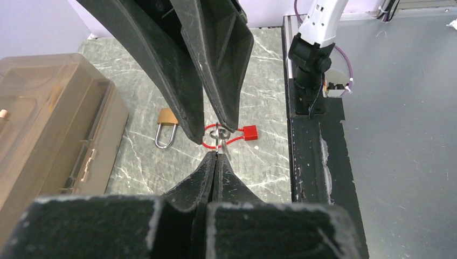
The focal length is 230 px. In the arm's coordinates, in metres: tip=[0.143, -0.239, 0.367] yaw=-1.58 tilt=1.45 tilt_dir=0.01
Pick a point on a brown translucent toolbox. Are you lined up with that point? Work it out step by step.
Brown translucent toolbox: pixel (62, 123)
Going straight down, the gripper lands at: (251, 237)
Error right in the image ≈ -0.331 m
Error up in the image ≈ 0.170 m
Image right, in the arm's axes = (cos(yaw), sin(yaw)) = (cos(-1.58), sin(-1.58)) = (-0.009, -1.000)
Image up, in the arm's axes = (-sin(yaw), cos(yaw)) = (1.000, -0.009)
Move = error right * image right + error up * image up = -0.331 * (-0.009, -1.000) + 0.170 * (1.000, -0.009) = (0.173, 0.329) m
Target = tip + move = (0.143, -0.239) + (0.173, 0.329) = (0.316, 0.090) m
Distance to move = sqrt(0.173^2 + 0.329^2) = 0.372 m
Lined up (within 0.02 m)? 0.372 >= 0.02, so no
